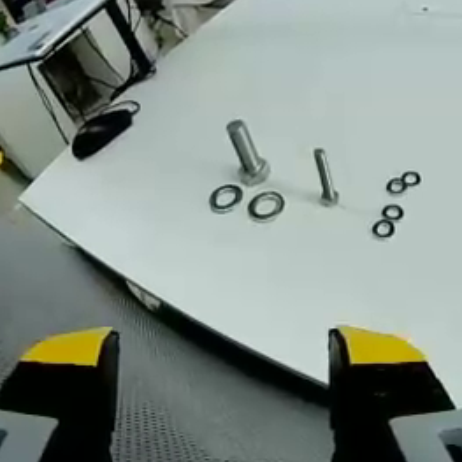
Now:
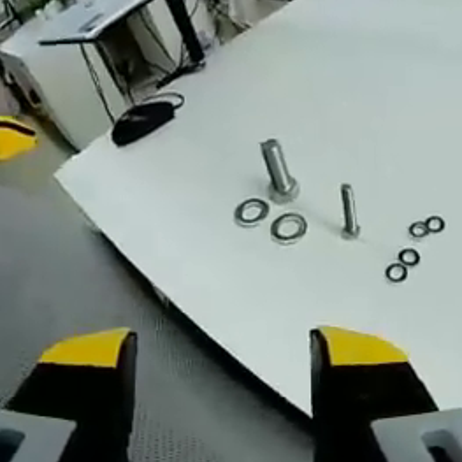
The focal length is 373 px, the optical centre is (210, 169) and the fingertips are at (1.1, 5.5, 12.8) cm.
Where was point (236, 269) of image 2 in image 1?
[218, 255]
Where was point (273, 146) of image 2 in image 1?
[238, 127]
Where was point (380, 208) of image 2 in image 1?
[354, 171]
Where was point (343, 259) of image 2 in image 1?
[325, 226]
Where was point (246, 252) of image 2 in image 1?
[225, 236]
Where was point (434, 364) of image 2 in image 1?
[438, 312]
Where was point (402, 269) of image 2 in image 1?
[388, 224]
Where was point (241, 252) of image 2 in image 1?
[220, 237]
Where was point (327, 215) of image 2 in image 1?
[303, 186]
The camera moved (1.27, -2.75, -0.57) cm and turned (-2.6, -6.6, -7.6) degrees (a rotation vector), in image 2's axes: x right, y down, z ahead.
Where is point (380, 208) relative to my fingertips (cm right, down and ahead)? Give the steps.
Match in image 1: (354, 171)
Lens distortion: too large to triangulate
Depth ≈ 32.5 cm
Right of the camera ≈ 16.1 cm
Down from the camera ≈ 3.7 cm
From the fingertips = (right, down, depth) − fingertips = (16.1, 3.7, 32.5) − (1.1, 5.5, 12.8) = (15.0, -1.8, 19.7) cm
Would the fingertips close on that exact spot? no
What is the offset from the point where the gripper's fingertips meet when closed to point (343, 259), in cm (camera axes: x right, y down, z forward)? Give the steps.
Match in image 1: (325, 226)
Lens distortion: too large to triangulate
Depth ≈ 30.2 cm
Right of the camera ≈ 11.5 cm
Down from the camera ≈ 7.8 cm
From the fingertips = (right, down, depth) − fingertips = (11.5, 7.8, 30.2) − (1.1, 5.5, 12.8) = (10.4, 2.3, 17.4) cm
Would the fingertips close on that exact spot? no
